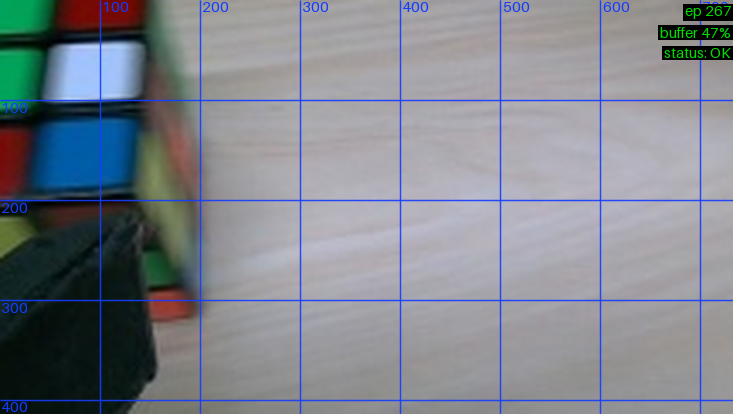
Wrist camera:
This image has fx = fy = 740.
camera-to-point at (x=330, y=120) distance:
0.21 metres
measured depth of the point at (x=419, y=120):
0.21 metres
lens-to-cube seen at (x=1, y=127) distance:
0.14 metres
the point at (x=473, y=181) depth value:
0.20 metres
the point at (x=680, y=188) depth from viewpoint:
0.20 metres
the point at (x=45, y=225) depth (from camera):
0.14 metres
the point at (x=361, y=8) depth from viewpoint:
0.23 metres
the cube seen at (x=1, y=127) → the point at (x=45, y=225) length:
0.02 metres
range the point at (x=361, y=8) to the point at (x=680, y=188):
0.11 metres
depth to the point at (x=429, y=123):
0.21 metres
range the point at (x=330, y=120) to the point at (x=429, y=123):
0.03 metres
